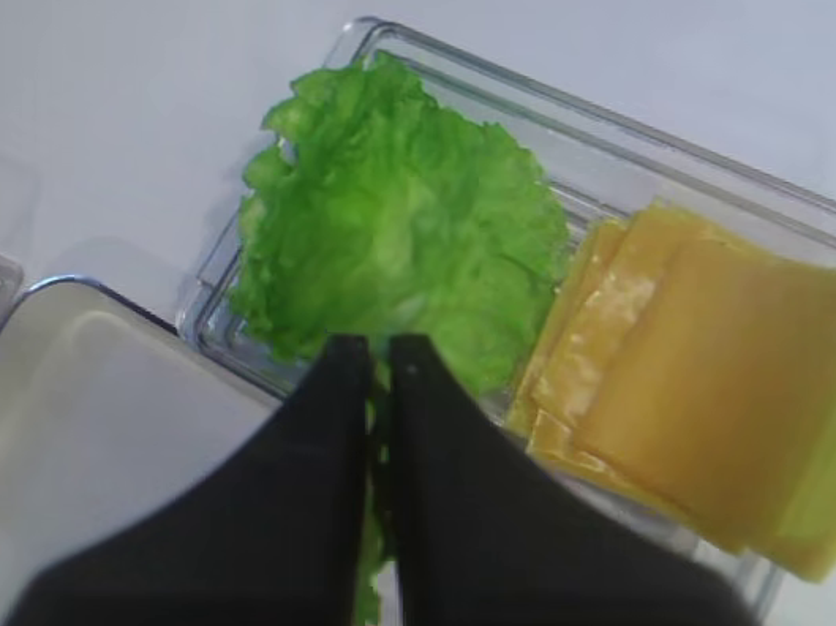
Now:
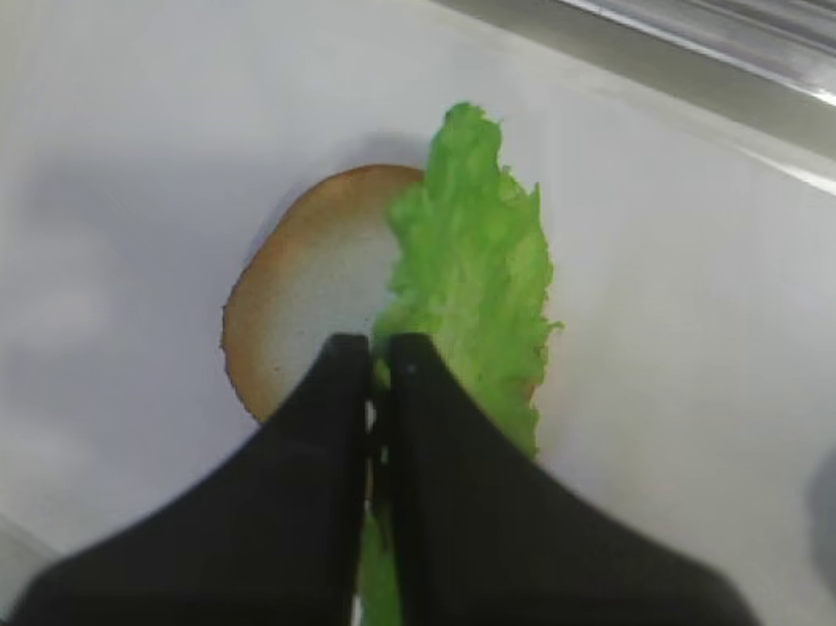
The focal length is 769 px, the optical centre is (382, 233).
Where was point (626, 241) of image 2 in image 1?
out of view
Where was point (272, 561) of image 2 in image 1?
on the gripper
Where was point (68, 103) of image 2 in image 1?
[67, 520]
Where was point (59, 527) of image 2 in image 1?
out of view
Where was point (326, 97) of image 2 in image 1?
hidden
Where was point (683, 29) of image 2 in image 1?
hidden
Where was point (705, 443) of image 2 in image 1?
out of view
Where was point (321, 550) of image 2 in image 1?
on the gripper
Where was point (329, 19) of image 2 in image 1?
hidden
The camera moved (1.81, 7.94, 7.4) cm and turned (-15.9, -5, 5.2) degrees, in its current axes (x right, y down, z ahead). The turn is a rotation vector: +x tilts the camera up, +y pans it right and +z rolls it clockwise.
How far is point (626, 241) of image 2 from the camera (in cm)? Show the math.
Same point in image 1: out of view, so can't triangulate
Depth by eye ≈ 22.3 cm
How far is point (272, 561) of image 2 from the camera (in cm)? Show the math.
Same point in image 1: it moves with the camera, so can't triangulate
Depth by eye ≈ 5.8 cm
